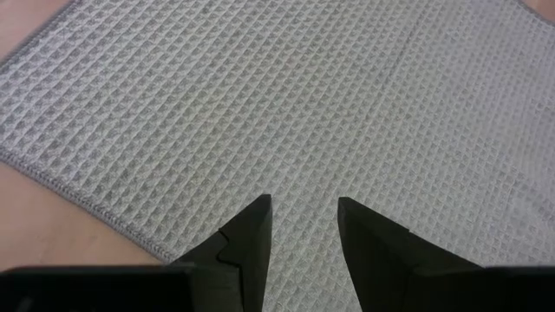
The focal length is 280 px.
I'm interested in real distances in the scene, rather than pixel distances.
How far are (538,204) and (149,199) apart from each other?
0.921 ft

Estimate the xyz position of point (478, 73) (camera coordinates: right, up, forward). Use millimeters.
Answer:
(164, 71, 229)

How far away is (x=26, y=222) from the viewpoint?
143 millimetres

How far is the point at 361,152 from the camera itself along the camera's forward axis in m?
0.194

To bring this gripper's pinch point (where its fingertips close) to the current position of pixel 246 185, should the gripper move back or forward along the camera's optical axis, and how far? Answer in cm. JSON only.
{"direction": "forward", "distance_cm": 6.1}

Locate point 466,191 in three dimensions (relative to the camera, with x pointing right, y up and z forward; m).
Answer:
(0.136, -0.024, 0.204)

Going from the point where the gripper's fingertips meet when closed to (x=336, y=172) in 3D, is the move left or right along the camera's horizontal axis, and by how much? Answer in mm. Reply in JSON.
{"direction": "right", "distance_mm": 27}

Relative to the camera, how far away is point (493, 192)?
0.209 metres

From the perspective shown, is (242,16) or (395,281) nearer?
(395,281)

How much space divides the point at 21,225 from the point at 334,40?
0.718 ft

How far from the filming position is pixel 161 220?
6.16 inches

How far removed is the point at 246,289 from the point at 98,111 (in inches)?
5.82

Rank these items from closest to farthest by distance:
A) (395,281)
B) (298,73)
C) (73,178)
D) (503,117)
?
(395,281)
(73,178)
(298,73)
(503,117)

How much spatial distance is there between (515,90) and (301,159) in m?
0.201

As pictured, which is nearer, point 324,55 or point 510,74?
point 324,55

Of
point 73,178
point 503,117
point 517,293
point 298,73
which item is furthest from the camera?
point 503,117

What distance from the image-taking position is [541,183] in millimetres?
220

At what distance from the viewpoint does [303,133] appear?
0.188 metres

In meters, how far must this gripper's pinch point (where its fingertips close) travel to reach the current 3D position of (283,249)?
0.068

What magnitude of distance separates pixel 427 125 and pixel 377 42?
74 millimetres

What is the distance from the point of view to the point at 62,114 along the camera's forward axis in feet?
0.513

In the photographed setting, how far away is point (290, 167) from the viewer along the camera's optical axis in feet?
0.587

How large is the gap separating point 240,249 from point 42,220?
13.9 cm

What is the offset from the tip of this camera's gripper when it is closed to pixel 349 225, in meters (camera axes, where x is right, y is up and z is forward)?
(0.013, -0.003, -0.017)

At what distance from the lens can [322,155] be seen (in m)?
0.187

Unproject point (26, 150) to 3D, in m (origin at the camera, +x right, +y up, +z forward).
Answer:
(-0.136, 0.005, 0.149)

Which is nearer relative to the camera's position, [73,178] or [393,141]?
[73,178]
